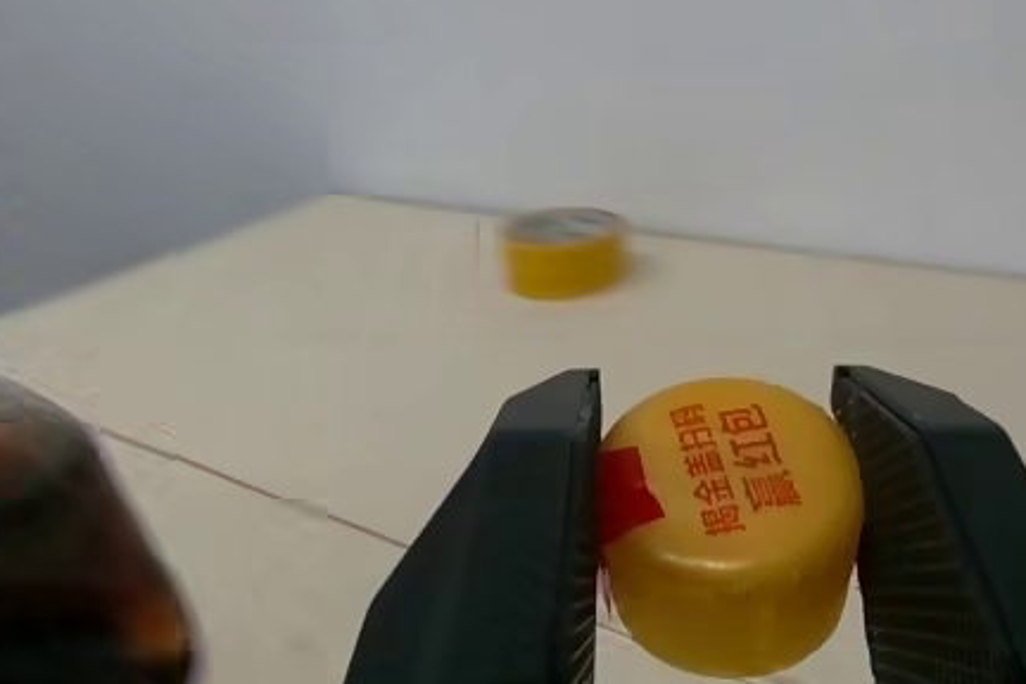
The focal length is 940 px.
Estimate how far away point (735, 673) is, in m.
0.086
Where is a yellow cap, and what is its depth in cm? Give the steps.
Location: (730, 476)
Edges: (732, 378), (732, 675)
Size in the image = 675 - 378 = 297 px
Real size ≈ 2.8 cm
Depth = focal length × real size / size in the image = 940 × 2.8 / 297 = 8.9 cm
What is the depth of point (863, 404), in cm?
8.9
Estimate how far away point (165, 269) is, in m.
0.779
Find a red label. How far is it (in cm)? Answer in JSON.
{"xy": [628, 504], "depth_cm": 8.4}
